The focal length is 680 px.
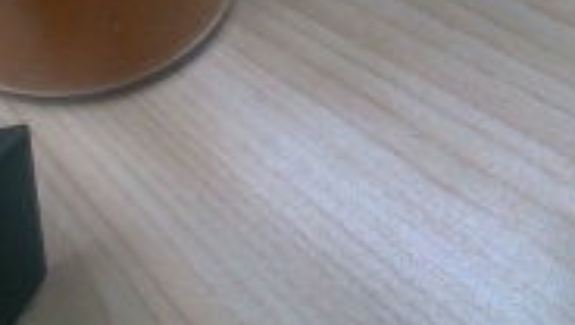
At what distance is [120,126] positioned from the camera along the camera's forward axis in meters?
0.112

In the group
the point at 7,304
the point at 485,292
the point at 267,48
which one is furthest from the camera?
the point at 267,48

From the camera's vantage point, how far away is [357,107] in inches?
4.54

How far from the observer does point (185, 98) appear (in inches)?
4.53

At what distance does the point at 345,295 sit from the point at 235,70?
44mm

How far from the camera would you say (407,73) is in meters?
0.120

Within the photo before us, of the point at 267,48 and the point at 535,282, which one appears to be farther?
the point at 267,48

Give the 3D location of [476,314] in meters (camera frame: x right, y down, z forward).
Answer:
(0.026, 0.021, 0.097)

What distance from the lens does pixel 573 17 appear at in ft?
0.424

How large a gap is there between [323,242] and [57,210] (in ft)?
0.132

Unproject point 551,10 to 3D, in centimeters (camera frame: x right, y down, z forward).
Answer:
(5.1, -2.9, 13.0)

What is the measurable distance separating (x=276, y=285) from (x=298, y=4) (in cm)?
5.7

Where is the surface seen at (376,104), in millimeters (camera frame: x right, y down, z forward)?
(15, -10, 116)

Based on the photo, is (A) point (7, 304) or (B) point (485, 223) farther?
(B) point (485, 223)

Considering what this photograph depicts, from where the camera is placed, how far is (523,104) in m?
0.117

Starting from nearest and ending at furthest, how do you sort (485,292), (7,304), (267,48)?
(7,304), (485,292), (267,48)

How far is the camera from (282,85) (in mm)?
117

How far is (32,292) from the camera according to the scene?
8.8cm

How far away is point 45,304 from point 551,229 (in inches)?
2.93

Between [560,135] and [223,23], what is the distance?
0.062m

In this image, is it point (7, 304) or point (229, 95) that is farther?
point (229, 95)

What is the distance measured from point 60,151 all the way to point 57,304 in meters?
0.025

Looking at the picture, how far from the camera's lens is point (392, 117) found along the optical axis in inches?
4.51
